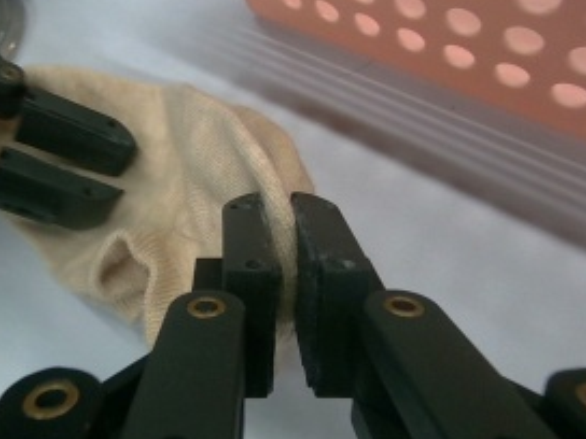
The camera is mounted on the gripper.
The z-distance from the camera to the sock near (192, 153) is 13 cm.
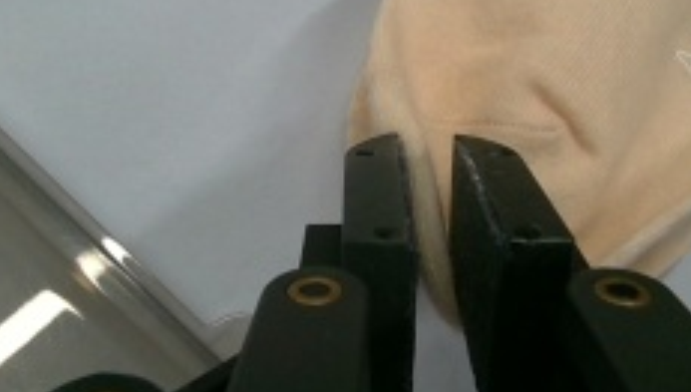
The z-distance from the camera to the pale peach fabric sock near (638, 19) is 12 cm.
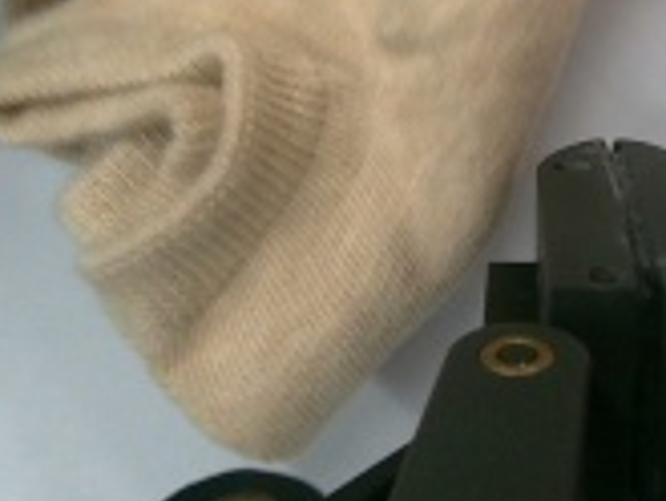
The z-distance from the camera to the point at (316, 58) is 9 cm.
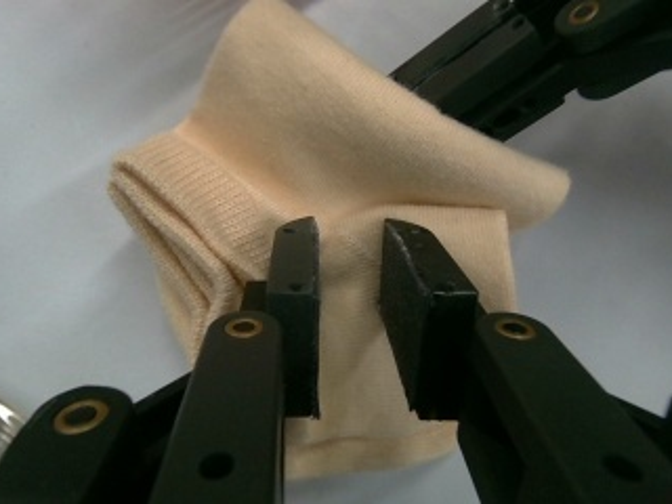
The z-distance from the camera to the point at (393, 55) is 16 cm.
